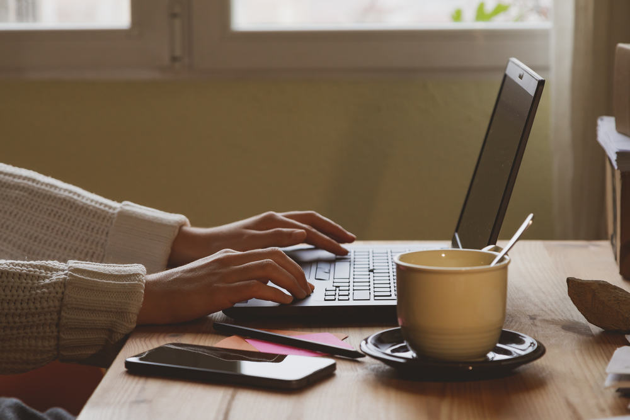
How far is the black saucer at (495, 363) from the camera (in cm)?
129.9
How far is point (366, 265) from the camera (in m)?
1.584
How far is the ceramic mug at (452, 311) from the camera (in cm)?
127.6
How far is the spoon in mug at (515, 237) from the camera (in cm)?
135.0
